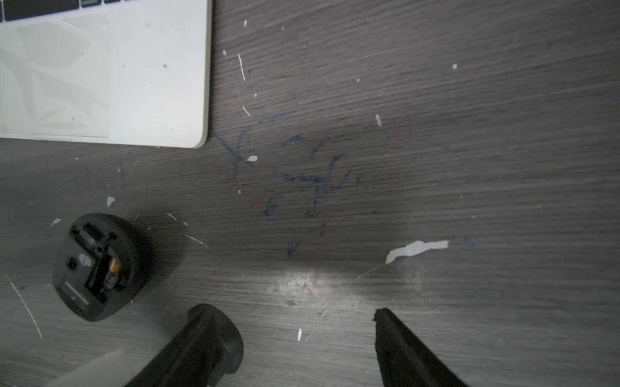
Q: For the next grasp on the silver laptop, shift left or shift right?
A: left
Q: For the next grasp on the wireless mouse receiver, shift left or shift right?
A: left
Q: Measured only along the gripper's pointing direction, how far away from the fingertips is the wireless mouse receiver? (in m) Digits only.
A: 0.052
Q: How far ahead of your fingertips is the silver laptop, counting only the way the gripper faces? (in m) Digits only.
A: 0.123
